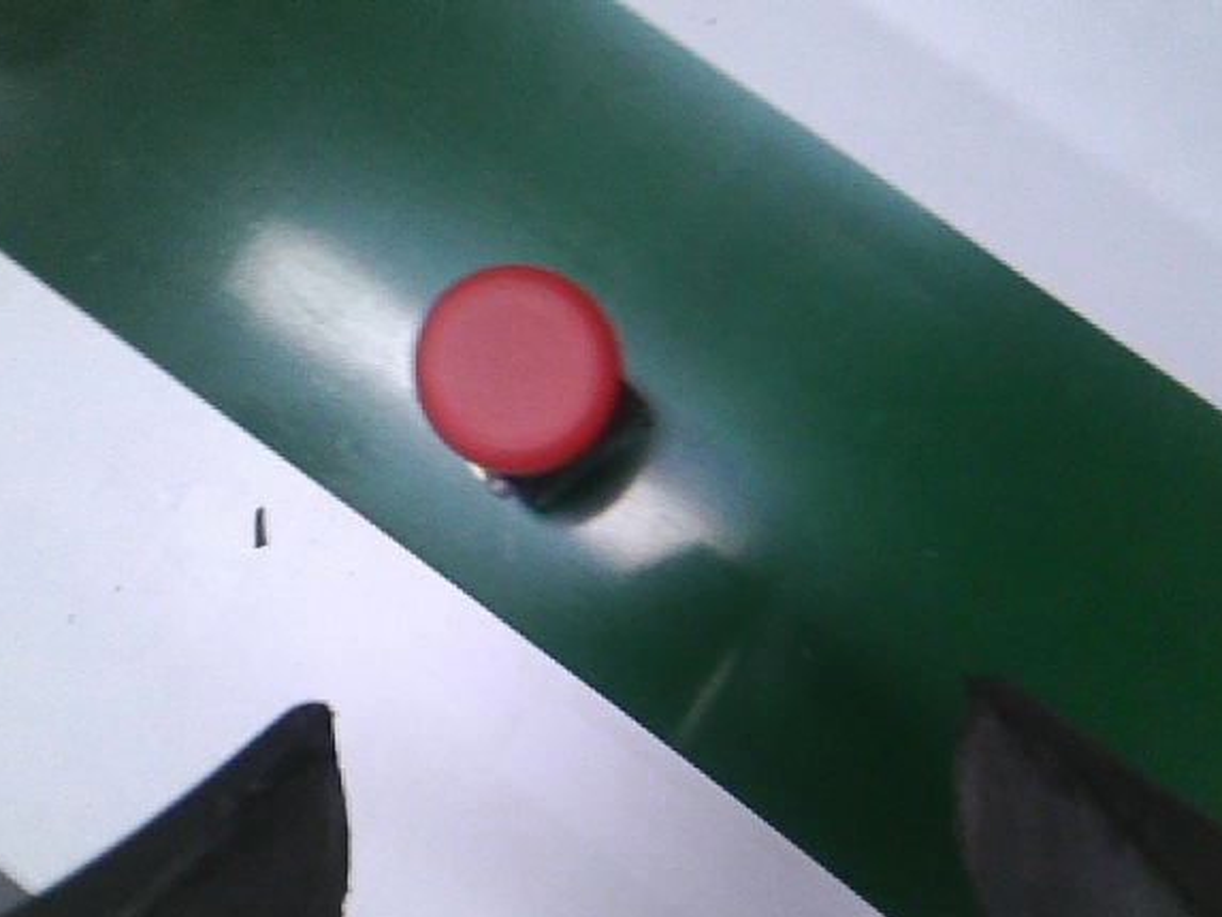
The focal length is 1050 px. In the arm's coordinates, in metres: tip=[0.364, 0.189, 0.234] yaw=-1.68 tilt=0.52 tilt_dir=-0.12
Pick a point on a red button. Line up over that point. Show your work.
Red button: at (517, 357)
Where the gripper would land: (661, 712)
Offset right in the image ≈ -0.024 m
Offset up in the image ≈ 0.067 m
Image right, in the arm's axes = (cos(yaw), sin(yaw)) = (cos(-1.68), sin(-1.68)) = (-0.109, -0.994)
Image up, in the arm's axes = (-sin(yaw), cos(yaw)) = (0.994, -0.109)
Move = offset right × image right + offset up × image up = -0.024 × (-0.109, -0.994) + 0.067 × (0.994, -0.109) = (0.069, 0.017) m
Target = tip + move = (0.364, 0.189) + (0.069, 0.017) = (0.433, 0.206) m
Length of the move = √(0.069² + 0.017²) = 0.071 m
Lined up before the move (within 0.02 m)? 0.071 ≥ 0.02, so no
